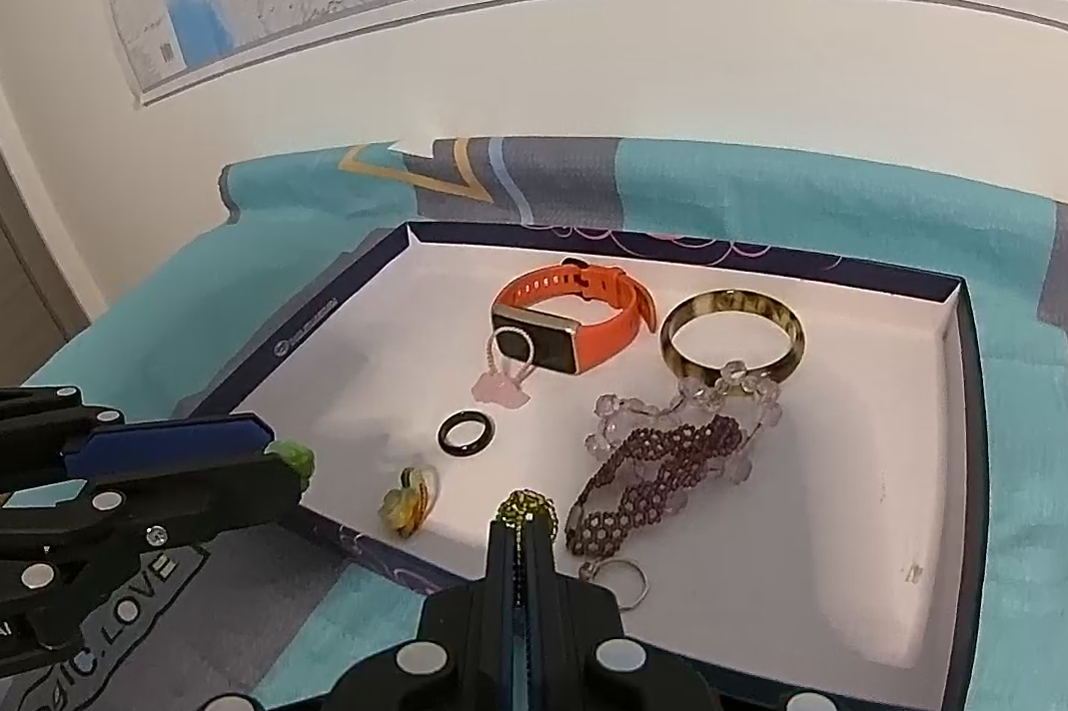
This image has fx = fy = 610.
width check, the orange watch vs 100 mm: is it wider
Reply YES or NO.
NO
Tell which is farther away: the small green charm at <289, 451> or the orange watch.
the orange watch
